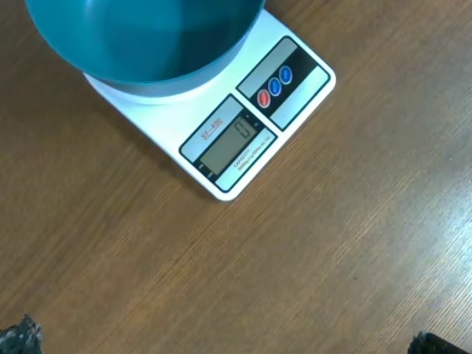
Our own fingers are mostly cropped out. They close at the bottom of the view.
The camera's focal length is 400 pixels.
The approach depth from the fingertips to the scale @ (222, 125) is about 26 centimeters.
